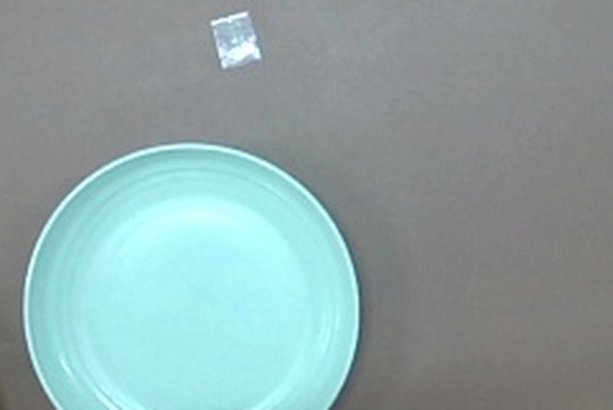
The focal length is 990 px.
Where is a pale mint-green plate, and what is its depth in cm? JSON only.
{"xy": [189, 294], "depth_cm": 59.9}
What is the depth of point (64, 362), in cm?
59.5
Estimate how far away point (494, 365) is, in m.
0.595
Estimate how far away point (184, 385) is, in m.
0.601
